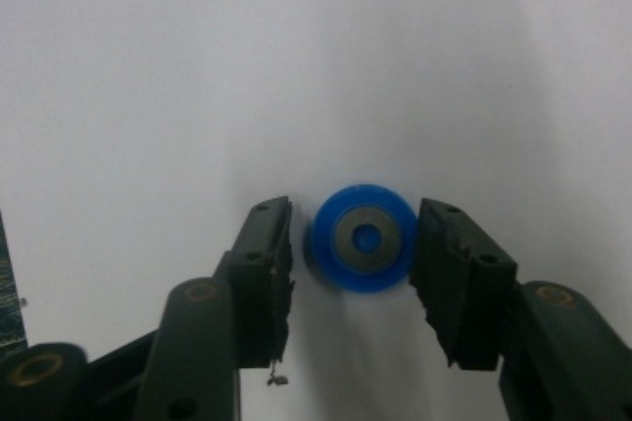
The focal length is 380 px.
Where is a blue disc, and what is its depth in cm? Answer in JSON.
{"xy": [350, 241], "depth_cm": 10.4}
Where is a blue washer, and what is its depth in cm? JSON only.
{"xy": [364, 195], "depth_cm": 10.4}
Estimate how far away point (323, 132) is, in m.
0.112
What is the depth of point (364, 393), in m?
0.111
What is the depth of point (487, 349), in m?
0.071
